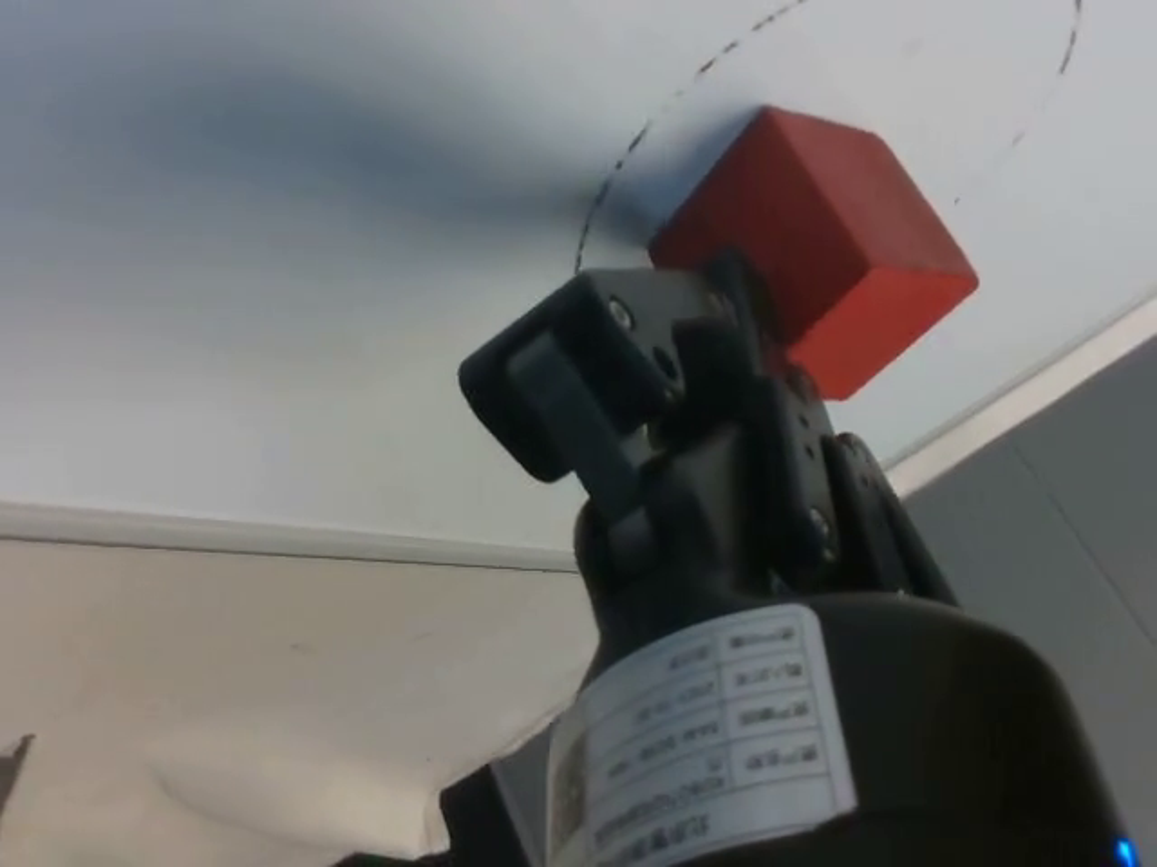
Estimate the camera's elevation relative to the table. about 15.0 cm
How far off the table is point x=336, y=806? about 1.9 cm
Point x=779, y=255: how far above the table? about 3.2 cm
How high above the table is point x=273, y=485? about 0.0 cm
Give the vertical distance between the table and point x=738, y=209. about 1.5 cm
